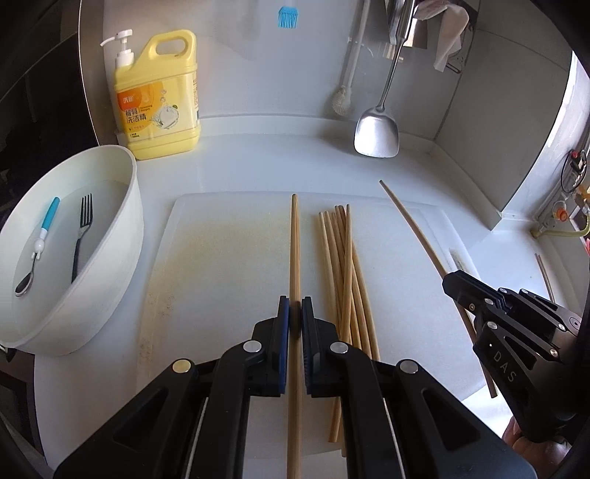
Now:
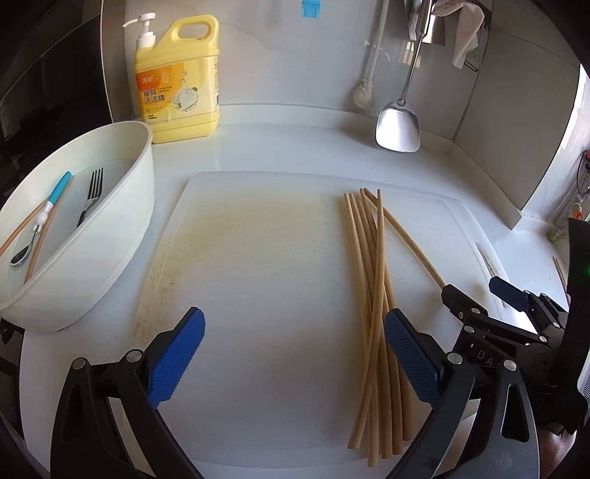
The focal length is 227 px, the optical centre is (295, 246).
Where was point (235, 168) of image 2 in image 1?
[217, 187]
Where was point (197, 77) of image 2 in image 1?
[177, 95]
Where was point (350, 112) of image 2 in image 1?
[330, 119]
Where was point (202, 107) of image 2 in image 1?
[183, 124]
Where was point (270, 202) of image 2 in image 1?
[250, 225]
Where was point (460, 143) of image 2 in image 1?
[441, 143]
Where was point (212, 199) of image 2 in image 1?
[197, 223]
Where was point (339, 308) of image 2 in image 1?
hidden
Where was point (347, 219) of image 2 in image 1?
[321, 238]
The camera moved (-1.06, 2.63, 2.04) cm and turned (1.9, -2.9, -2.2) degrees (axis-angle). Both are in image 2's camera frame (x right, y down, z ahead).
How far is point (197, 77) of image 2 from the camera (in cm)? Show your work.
Same point in image 1: (177, 95)
Lens distortion: too large to triangulate
Depth ≈ 24.3 cm
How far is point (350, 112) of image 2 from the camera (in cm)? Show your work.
Same point in image 1: (330, 119)
Lens distortion: too large to triangulate
Depth ≈ 37.9 cm
